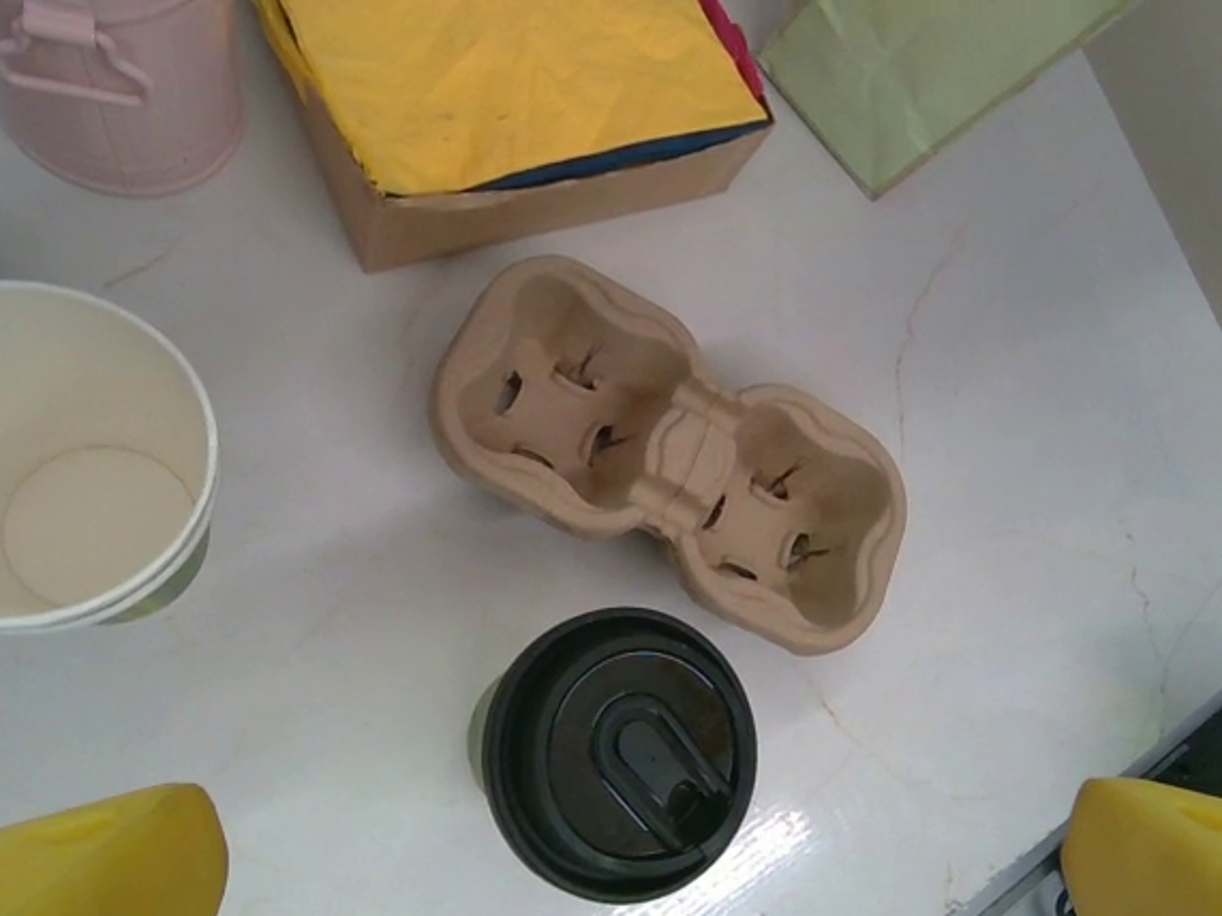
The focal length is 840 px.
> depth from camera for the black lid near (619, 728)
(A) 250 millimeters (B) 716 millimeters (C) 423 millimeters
A
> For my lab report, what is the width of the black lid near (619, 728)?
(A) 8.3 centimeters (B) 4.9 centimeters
A
